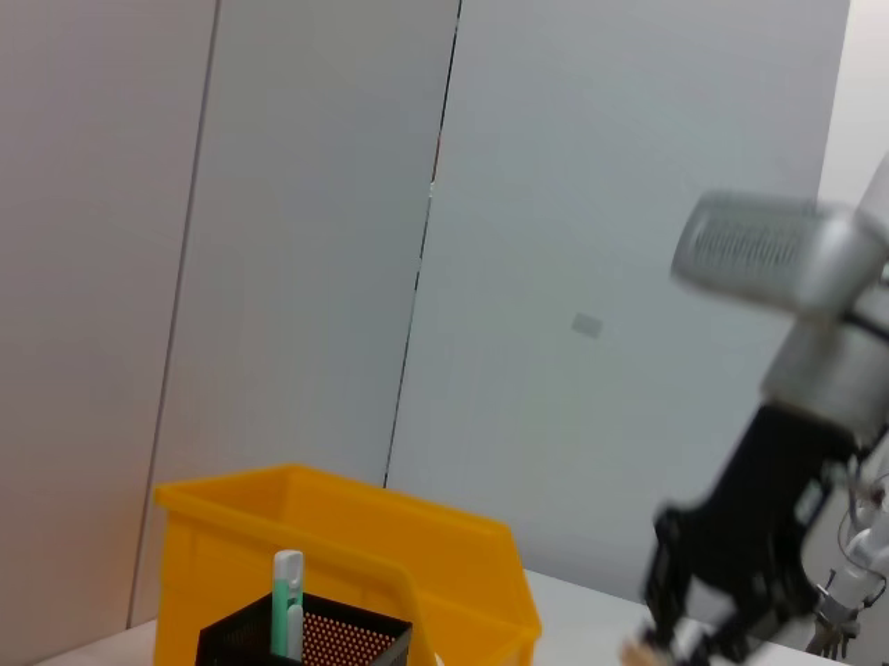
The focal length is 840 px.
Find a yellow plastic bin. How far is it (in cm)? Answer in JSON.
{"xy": [436, 568], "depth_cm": 57.2}
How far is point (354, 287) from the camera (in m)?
0.807
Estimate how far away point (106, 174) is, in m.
0.505
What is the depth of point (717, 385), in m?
0.843
